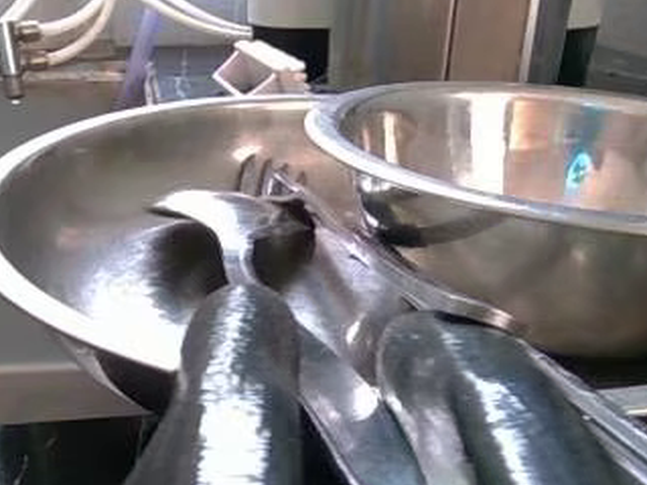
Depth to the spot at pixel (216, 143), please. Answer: 0.261 m
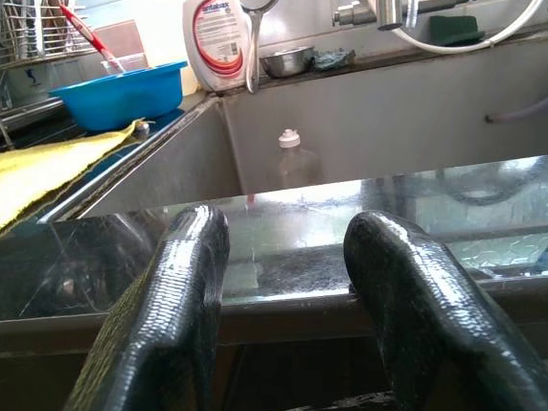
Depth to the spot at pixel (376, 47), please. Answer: 0.558 m
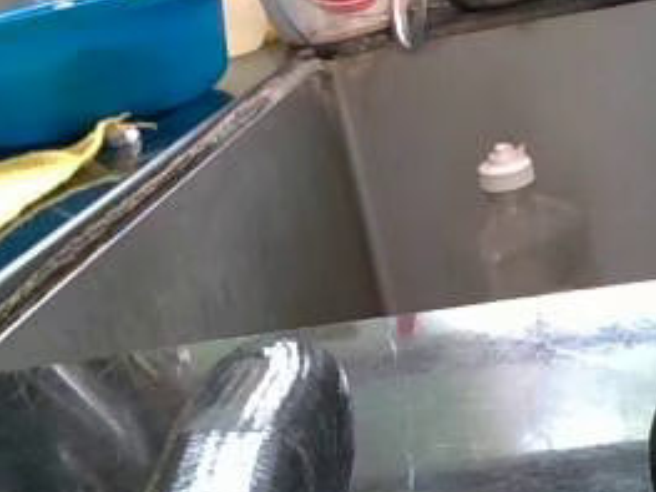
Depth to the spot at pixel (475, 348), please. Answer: 0.165 m
